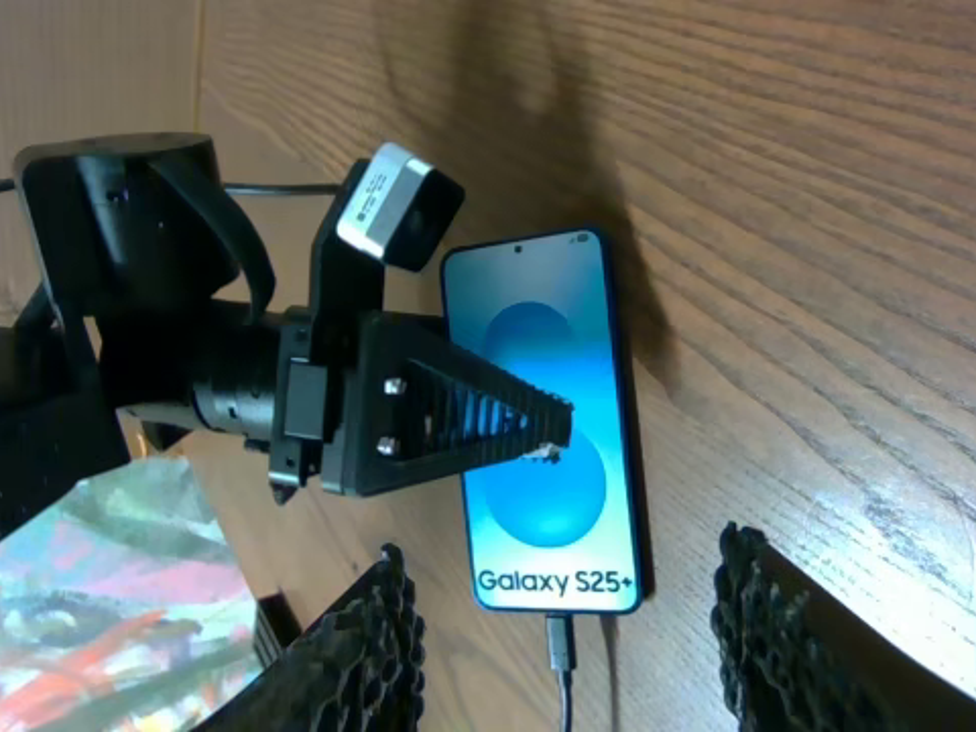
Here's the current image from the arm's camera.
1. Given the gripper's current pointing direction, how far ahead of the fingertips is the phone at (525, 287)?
Approximately 7.5in.
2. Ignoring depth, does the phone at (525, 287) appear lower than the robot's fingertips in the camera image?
No.
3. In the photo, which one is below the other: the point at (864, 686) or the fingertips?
The point at (864, 686).
